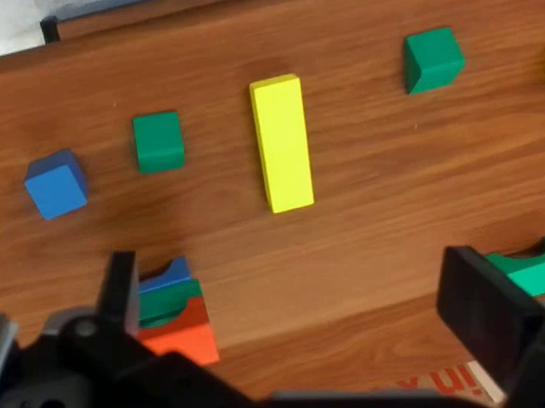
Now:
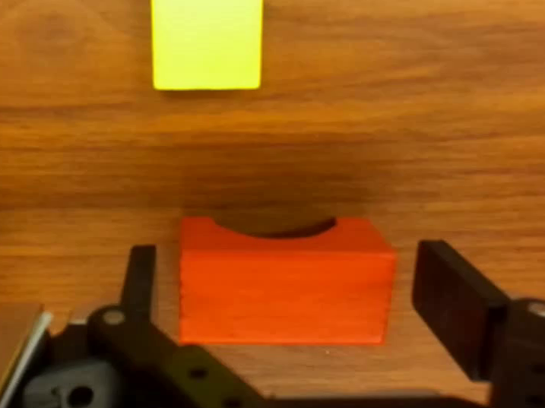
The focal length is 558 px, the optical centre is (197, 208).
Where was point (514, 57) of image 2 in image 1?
[413, 159]
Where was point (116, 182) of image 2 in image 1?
[254, 246]
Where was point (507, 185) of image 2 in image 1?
[420, 206]
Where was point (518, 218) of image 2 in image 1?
[427, 218]
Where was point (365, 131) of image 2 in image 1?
[357, 201]
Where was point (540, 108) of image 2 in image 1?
[427, 175]
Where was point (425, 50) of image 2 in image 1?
[375, 166]
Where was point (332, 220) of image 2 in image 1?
hidden
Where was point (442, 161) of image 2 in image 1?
[391, 204]
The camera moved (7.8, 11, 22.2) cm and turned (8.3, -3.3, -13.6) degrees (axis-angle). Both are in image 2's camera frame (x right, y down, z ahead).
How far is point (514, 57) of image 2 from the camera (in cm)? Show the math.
Same point in image 1: (413, 159)
Lens distortion: small
Corrected for the turn = (413, 159) rotated by (-8.3, 3.3, 13.6) degrees = (448, 297)
Disparity in y = 297 - 57 = 240 px
Pixels from centre = 297 - 208 = 89 px
Depth = (focal length * move down - pixels from centre * move ahead) / disparity = (558 * 11 - 89 * 22.2) / 240 = (6138 - 1975.8) / 240 = 4162.2 / 240 = 17.3 cm
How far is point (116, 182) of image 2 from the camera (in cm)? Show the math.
Same point in image 1: (254, 246)
Lens distortion: small
Corrected for the turn = (254, 246) rotated by (-8.3, 3.3, 13.6) degrees = (267, 345)
Disparity in y = 345 - 182 = 163 px
Pixels from centre = 345 - 208 = 137 px
Depth = (focal length * move down - pixels from centre * move ahead) / disparity = (558 * 11 - 137 * 22.2) / 163 = (6138 - 3041.4) / 163 = 3096.6 / 163 = 19.0 cm
